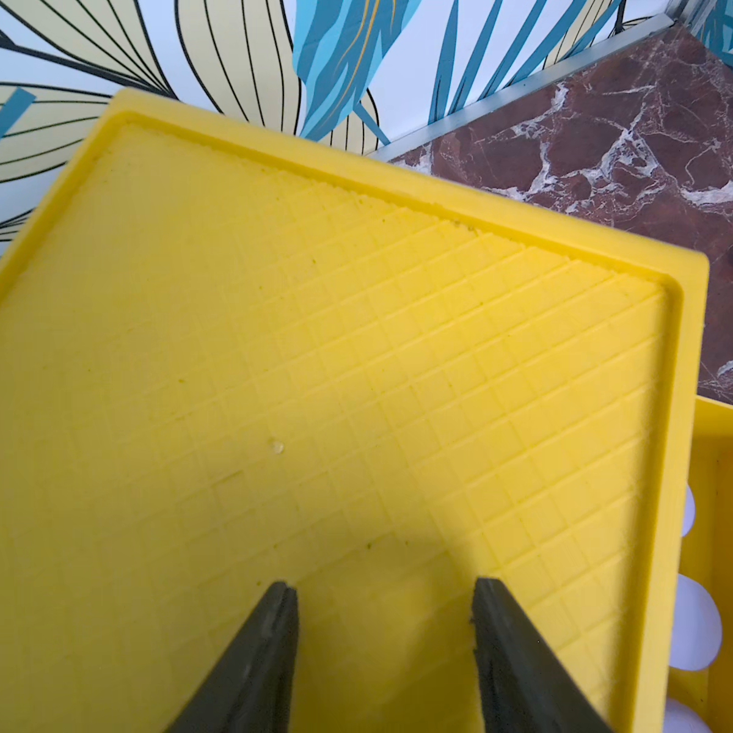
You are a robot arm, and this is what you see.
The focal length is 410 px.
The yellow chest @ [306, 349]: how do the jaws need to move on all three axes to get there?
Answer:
The three-part move needed to put the fingertips on the yellow chest @ [306, 349] is 0.023 m left, 0.038 m up and 0.046 m forward.
